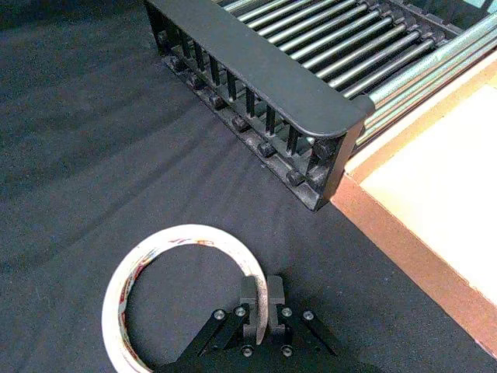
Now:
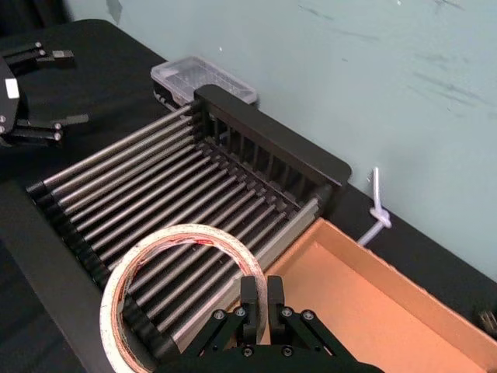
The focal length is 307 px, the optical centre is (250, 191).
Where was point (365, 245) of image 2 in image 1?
out of view
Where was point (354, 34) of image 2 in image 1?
out of view
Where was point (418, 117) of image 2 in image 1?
out of view
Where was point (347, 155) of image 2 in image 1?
out of view
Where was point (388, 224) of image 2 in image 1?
out of view
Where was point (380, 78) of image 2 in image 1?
out of view
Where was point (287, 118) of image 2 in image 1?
out of view
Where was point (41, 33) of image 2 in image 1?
out of view
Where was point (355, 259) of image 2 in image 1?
out of view
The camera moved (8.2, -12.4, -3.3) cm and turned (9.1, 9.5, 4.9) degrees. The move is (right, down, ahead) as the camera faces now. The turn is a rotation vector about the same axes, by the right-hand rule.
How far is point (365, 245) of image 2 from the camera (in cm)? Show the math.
Match in image 1: out of view, so can't triangulate
Depth by eye ≈ 34.9 cm
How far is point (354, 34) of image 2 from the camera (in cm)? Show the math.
Match in image 1: out of view, so can't triangulate
Depth by eye ≈ 31.0 cm
